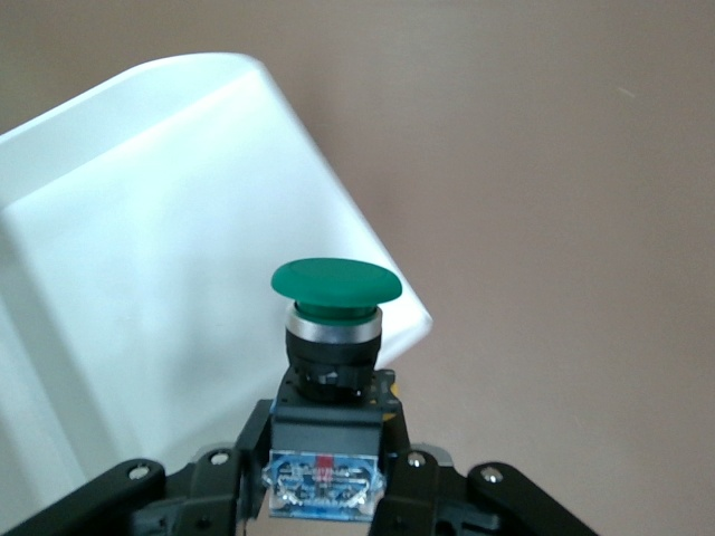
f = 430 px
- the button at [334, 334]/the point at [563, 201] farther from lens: The point at [563, 201].
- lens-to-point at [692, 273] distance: 38.3 centimetres.
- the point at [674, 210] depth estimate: 39.3 centimetres.
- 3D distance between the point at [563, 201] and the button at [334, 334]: 34.3 centimetres.
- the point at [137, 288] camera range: 32.9 centimetres.
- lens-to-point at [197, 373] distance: 31.8 centimetres.
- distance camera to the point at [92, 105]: 31.4 centimetres.
